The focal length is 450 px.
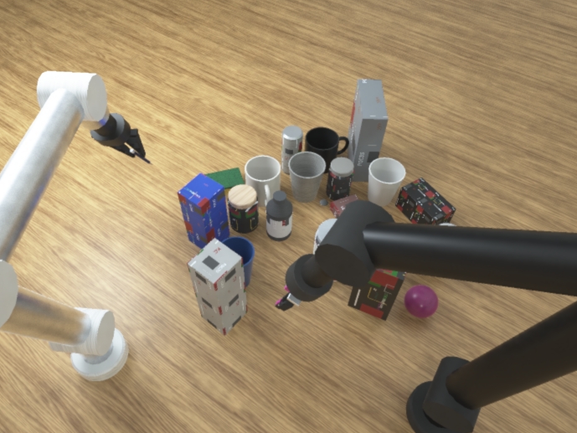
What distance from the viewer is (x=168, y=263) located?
104.5cm

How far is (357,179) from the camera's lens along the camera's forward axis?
121.3 centimetres

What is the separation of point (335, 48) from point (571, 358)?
53.02 inches

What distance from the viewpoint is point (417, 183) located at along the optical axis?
112.5 centimetres

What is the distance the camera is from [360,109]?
1.086 metres

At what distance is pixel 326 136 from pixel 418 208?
1.050 ft

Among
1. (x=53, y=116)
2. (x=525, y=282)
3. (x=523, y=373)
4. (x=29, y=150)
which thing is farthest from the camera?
(x=53, y=116)

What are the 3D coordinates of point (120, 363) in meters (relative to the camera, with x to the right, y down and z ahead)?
(-0.328, 0.286, 0.873)

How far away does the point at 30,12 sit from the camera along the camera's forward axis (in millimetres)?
1726

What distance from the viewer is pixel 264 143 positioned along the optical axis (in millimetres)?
1303

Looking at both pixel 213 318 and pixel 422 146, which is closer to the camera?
pixel 213 318

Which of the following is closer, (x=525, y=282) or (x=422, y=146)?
(x=525, y=282)

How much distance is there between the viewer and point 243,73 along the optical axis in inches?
59.49

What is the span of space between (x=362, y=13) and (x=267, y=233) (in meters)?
1.111

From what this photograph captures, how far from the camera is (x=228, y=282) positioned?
0.813 m

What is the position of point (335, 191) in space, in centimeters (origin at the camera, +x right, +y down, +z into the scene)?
(11.7, -6.3, 114.2)

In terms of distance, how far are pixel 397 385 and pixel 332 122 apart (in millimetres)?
777
